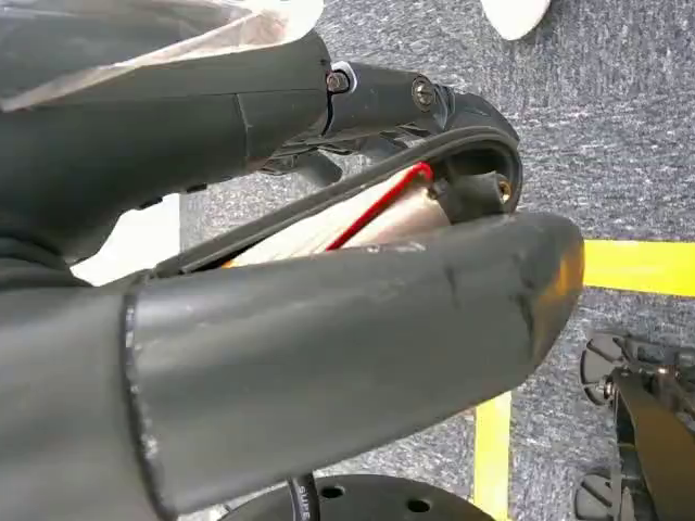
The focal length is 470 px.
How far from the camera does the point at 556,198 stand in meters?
0.603

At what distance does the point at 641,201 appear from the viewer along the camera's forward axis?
0.525 metres

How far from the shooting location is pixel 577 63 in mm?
573

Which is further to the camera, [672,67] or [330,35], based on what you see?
[330,35]

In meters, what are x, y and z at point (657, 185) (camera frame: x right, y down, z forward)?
(0.355, -0.087, 0.511)

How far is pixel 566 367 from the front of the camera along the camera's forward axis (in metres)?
0.616

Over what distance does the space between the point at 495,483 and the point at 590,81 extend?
59.7 centimetres

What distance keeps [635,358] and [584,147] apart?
0.873ft

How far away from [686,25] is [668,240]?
0.233 metres

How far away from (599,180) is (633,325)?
0.593 ft

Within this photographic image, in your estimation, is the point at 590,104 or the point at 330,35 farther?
the point at 330,35

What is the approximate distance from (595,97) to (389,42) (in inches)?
15.31

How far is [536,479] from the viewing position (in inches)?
26.07

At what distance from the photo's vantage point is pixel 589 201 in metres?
0.571

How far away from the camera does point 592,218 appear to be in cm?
56.9

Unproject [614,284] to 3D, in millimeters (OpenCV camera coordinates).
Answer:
(328, 30, 554)

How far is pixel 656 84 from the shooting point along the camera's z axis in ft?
1.657

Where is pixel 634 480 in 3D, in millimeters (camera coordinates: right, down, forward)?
(186, 143, 288)

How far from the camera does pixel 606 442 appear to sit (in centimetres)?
57.8

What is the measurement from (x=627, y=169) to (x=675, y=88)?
0.098m
